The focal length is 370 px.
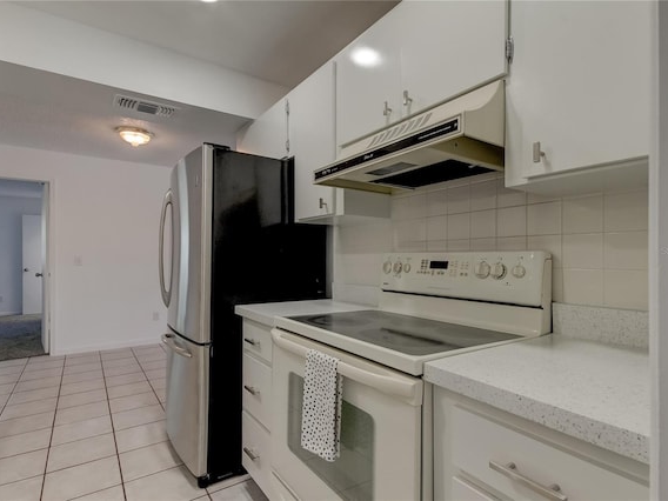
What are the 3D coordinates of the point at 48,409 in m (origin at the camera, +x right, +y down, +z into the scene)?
(-2.04, 1.14, 2.62)

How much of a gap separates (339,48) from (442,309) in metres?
1.89

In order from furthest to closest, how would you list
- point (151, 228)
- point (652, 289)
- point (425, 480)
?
point (151, 228), point (425, 480), point (652, 289)

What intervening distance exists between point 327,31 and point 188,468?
8.45ft

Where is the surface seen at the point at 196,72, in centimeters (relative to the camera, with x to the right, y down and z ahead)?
(-98, -127, 263)

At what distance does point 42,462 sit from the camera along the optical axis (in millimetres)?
1942

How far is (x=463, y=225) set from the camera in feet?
5.26

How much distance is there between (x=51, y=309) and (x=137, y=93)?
10.0ft

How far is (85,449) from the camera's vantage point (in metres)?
2.08

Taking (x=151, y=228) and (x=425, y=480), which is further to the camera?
(x=151, y=228)

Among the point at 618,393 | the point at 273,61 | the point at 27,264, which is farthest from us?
the point at 27,264

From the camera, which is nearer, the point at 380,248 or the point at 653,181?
the point at 653,181

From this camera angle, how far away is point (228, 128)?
10.1ft

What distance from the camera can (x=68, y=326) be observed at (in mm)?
4166

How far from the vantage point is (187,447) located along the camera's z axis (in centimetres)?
184

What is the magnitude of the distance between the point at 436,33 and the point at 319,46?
1.32m

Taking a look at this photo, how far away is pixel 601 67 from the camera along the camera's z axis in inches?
37.0

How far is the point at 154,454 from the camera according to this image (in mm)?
2052

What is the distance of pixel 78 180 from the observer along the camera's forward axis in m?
4.24

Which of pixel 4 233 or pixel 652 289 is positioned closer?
pixel 652 289

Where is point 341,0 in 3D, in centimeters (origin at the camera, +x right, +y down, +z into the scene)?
(4, -134, 200)

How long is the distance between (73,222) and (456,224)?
14.4 feet

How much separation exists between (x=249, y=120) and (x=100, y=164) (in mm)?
2595
